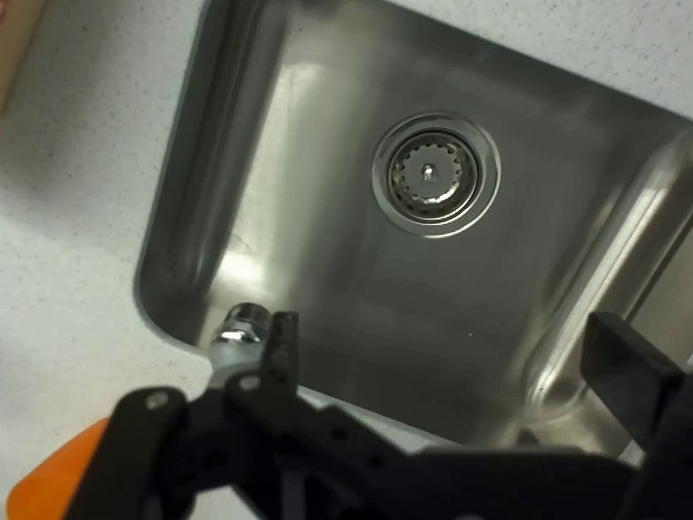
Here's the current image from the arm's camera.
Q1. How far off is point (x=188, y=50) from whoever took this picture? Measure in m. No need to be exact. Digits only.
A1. 0.32

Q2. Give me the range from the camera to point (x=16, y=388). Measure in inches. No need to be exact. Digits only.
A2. 16

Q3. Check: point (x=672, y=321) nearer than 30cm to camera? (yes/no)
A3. no

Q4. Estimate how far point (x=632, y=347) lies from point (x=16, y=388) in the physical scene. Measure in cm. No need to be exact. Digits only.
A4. 45

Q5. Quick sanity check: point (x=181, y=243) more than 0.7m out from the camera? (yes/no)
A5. no

